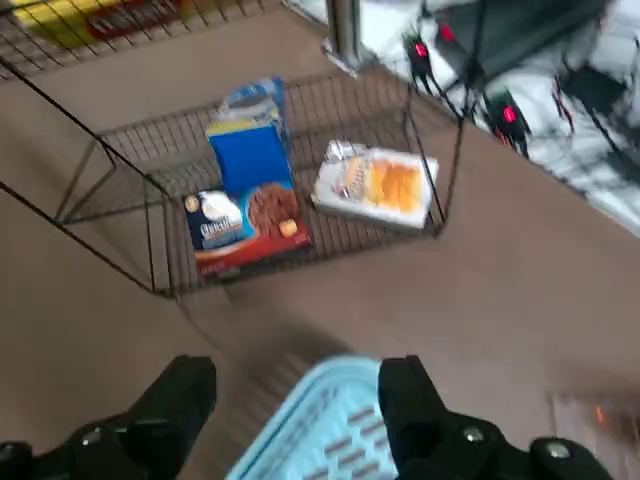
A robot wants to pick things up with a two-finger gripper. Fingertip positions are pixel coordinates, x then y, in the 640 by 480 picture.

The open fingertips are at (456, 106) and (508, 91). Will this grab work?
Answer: No

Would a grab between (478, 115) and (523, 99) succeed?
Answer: Yes

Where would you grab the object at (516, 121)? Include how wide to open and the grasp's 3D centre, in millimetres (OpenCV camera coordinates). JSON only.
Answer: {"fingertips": [[487, 119], [523, 106]], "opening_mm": 60, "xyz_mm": [282, -203, 593]}

